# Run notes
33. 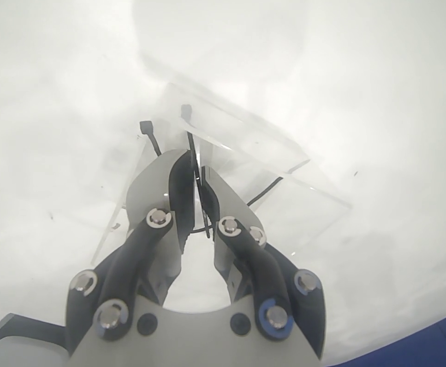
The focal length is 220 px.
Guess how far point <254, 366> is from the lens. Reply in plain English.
By my estimate, point <254, 366> is 5.3 cm from the camera.
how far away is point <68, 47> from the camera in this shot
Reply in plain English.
From the lens, point <68, 47> is about 8.6 cm away.
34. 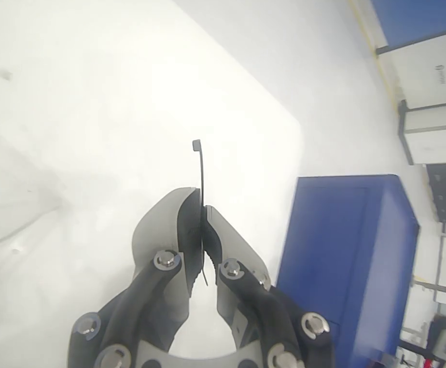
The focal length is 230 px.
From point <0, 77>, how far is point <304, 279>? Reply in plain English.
Point <0, 77> and point <304, 279> sit about 55.7 cm from each other.
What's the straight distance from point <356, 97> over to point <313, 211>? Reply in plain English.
The distance separating point <356, 97> and point <313, 211> is roughly 266.9 cm.
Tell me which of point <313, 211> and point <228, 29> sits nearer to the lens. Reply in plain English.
Looking at point <313, 211> and point <228, 29>, what sits nearer the lens is point <313, 211>.
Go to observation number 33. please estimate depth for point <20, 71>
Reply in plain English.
Point <20, 71> has a depth from the camera of 8.8 cm.
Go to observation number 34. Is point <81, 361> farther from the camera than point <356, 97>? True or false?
False.
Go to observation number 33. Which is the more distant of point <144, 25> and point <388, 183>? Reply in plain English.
In terms of distance to the camera, between point <144, 25> and point <388, 183> the larger belongs to point <388, 183>.
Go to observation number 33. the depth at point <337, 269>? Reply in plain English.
The camera is separated from point <337, 269> by 22.3 cm.
